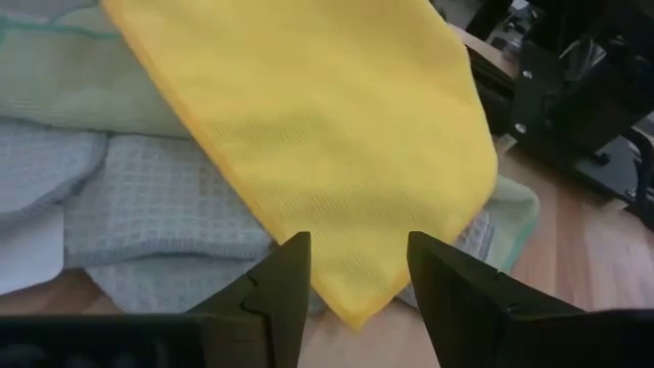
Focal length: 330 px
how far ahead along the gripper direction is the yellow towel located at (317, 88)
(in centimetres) About 8.3 centimetres, forward only.
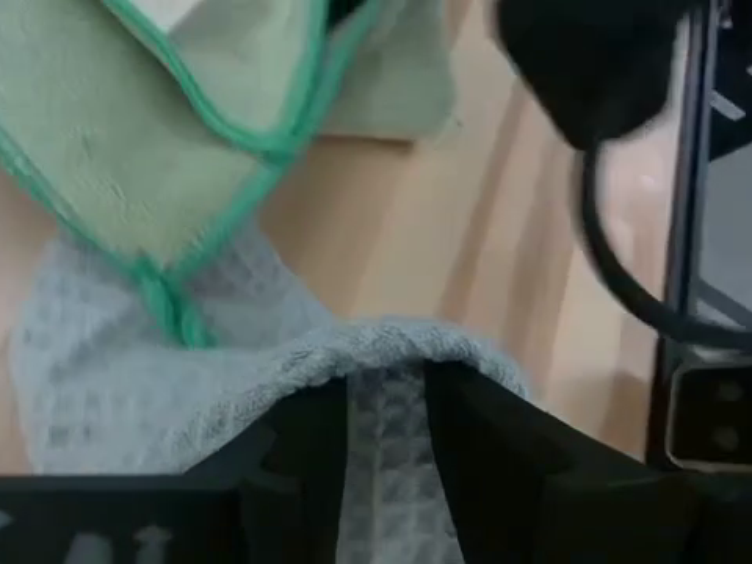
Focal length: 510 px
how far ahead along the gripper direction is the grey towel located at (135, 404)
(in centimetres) About 1.5 centimetres, forward only.
